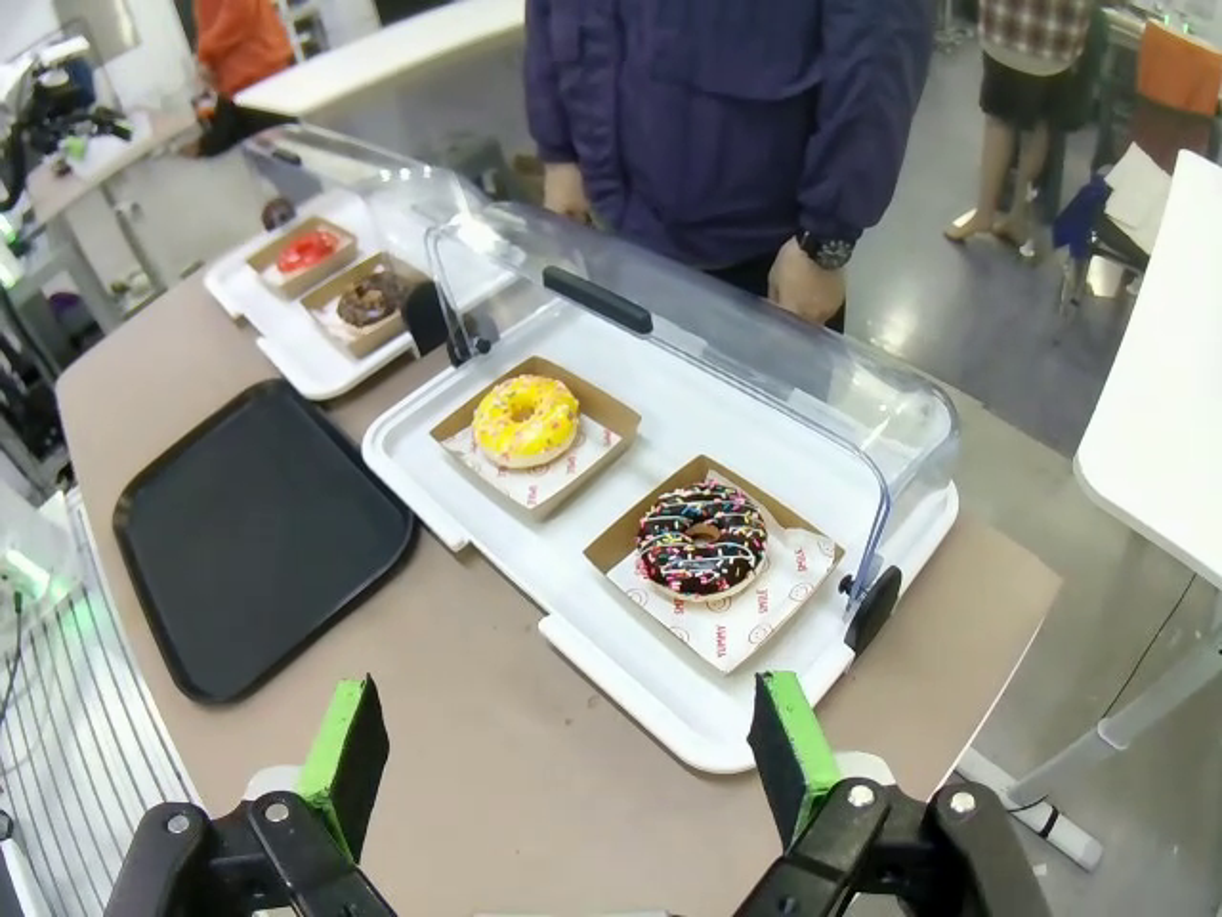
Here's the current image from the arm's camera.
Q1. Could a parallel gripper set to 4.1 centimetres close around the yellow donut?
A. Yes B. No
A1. B. No

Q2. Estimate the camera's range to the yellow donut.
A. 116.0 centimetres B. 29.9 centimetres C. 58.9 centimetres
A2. C. 58.9 centimetres

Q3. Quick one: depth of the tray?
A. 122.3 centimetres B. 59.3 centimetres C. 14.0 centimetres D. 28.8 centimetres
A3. B. 59.3 centimetres

